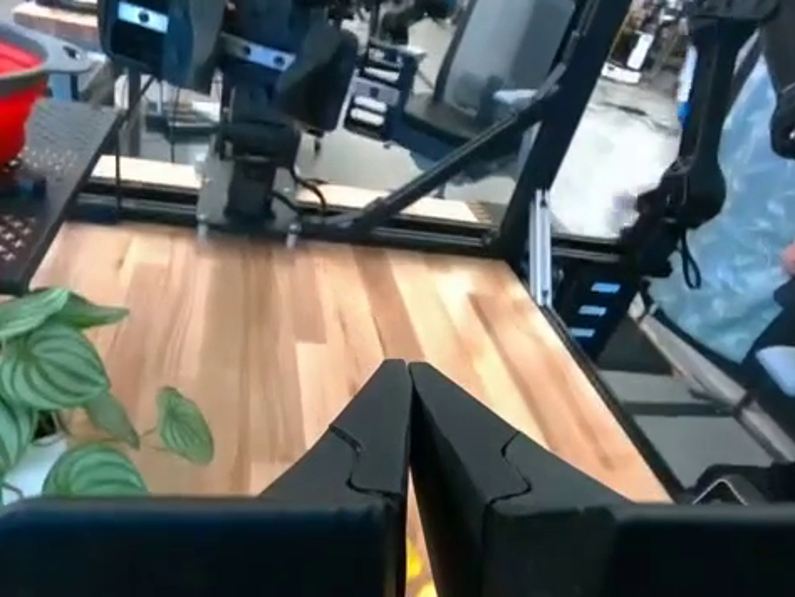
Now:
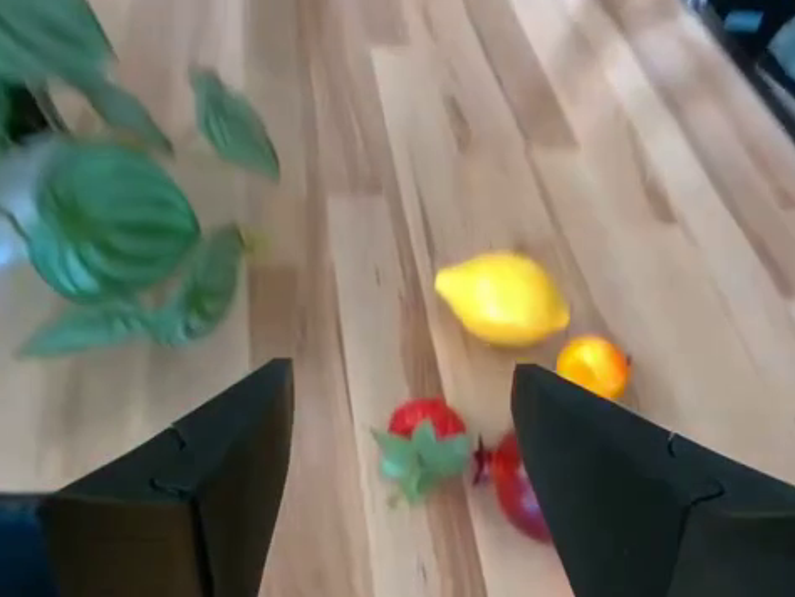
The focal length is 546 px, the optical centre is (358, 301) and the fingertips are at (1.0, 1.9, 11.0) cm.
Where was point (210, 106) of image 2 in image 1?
[167, 416]
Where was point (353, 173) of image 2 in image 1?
[272, 445]
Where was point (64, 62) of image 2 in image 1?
[78, 396]
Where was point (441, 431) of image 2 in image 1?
out of view
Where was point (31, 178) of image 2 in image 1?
[40, 469]
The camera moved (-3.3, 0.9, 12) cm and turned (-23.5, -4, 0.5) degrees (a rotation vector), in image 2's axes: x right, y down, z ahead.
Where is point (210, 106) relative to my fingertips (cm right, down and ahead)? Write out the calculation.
In image 1: (167, 416)
Lens distortion: small
Corrected for the turn = (167, 416) rotated by (23.5, 4, -0.5) degrees = (210, 190)
Parallax in y = 190 - 106 = 84 px
Pixels from centre = 190 - 301 = -111 px
Depth = (focal length * move down - pixels from centre * move ahead) / parallax = (546 * 0.9 - (-111) * 12) / 84 = (491.4 - (-1332)) / 84 = 1823.4 / 84 = 21.7 cm
Right of the camera = (x - centre x) * depth / focal length = (210 - 358) * 21.7 / 546 = -5.9 cm
Down from the camera = (y - centre y) * depth / focal length = (106 - 301) * 21.7 / 546 = -7.8 cm
From the fingertips = (right, down, depth) - fingertips = (-5.9, -7.8, 21.7) - (1.0, 1.9, 11.0) = (-6.9, -9.7, 10.7) cm
Between the fingers? no
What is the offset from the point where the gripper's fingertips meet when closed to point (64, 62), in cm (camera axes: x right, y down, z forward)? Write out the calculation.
In image 1: (78, 396)
Lens distortion: small
Corrected for the turn = (78, 396) rotated by (23.5, 4, -0.5) degrees = (122, 171)
Parallax in y = 171 - 62 = 109 px
Pixels from centre = 171 - 301 = -130 px
Depth = (focal length * move down - pixels from centre * move ahead) / parallax = (546 * 0.9 - (-130) * 12) / 109 = (491.4 - (-1560)) / 109 = 2051.4 / 109 = 18.8 cm
Right of the camera ~ -10.3 cm
Down from the camera ~ -8.3 cm
From the fingertips = (right, down, depth) - fingertips = (-10.3, -8.3, 18.8) - (1.0, 1.9, 11.0) = (-11.3, -10.2, 7.8) cm
Between the fingers? no
